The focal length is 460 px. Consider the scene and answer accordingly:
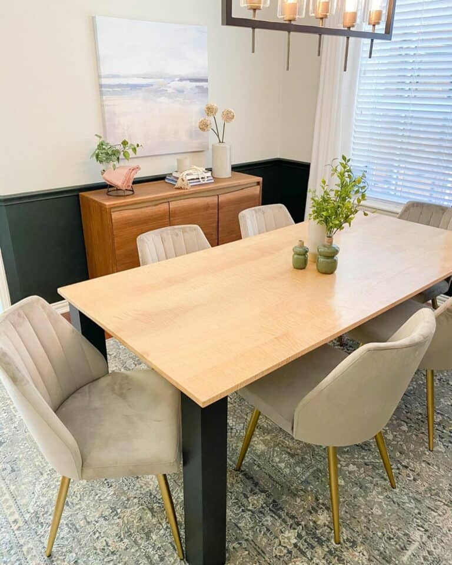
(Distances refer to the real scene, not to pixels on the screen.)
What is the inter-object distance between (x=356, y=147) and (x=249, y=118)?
0.96 m

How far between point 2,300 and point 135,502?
1.89 meters

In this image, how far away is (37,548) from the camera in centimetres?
163

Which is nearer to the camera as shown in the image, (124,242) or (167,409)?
(167,409)

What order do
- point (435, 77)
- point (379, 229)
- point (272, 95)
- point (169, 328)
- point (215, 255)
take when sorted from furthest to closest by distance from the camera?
point (272, 95) > point (435, 77) > point (379, 229) > point (215, 255) > point (169, 328)

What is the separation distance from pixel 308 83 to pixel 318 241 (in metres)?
2.38

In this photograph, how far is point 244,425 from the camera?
88.6 inches

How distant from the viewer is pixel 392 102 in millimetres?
3498

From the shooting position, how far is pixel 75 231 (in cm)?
324

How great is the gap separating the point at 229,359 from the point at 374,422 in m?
0.56

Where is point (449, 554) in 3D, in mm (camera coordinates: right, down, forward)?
(780, 949, 1621)

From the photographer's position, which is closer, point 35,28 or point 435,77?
point 35,28

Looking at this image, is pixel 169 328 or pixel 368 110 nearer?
pixel 169 328

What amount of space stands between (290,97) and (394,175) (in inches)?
48.3

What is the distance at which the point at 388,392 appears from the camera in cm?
150

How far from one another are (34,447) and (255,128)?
3164mm

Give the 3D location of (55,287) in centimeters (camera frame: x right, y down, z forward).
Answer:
(-120, 4, 326)

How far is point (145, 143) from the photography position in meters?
3.39

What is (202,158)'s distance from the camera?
151 inches

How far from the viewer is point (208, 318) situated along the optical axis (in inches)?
65.6

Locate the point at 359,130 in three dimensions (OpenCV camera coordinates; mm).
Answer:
(1086, -1234, 3764)

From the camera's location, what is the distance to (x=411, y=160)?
351 centimetres

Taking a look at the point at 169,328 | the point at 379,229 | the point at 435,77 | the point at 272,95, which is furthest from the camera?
the point at 272,95
